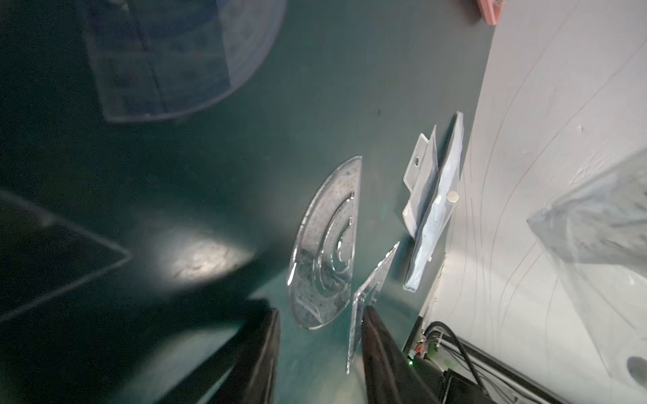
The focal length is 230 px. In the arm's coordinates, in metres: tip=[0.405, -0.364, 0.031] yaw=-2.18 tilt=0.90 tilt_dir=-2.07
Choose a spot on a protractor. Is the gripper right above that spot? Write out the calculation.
Protractor: pixel (326, 251)
Where the gripper would land: (292, 302)
Offset right in the image: about 0.025 m
Offset up in the image: about 0.014 m
Image right, in the arm's axes = (cos(yaw), sin(yaw)) = (cos(-2.18), sin(-2.18)) = (-0.572, -0.820)
Image up, in the arm's axes = (-sin(yaw), cos(yaw)) = (0.820, -0.572)
Move = offset right * image right + offset up * image up = 0.025 * (-0.572, -0.820) + 0.014 * (0.820, -0.572) = (-0.003, -0.029) m
Goal = tip + move = (0.405, -0.364) + (-0.003, -0.029) = (0.402, -0.393) m
Length of the move = sqrt((-0.003)^2 + (-0.029)^2) = 0.029 m
Lined up (within 0.02 m)? 0.029 >= 0.02, so no
